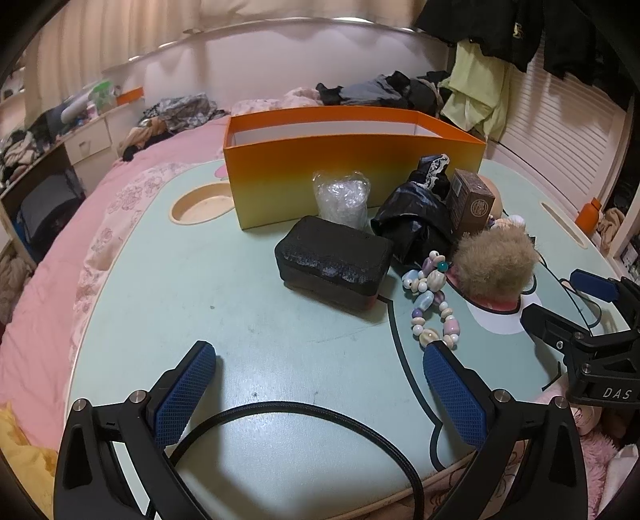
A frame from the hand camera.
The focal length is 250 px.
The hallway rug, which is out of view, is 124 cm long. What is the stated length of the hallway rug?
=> 124 cm
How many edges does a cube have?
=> Twelve edges
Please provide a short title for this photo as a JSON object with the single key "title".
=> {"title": "Gripper Jaws Before a Cluttered Table in a Bedroom"}
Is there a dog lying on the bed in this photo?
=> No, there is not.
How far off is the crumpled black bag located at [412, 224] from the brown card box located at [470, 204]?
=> 41 mm.
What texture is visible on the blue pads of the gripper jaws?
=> The blue pads have a fine, regular pattern of small raised dots.
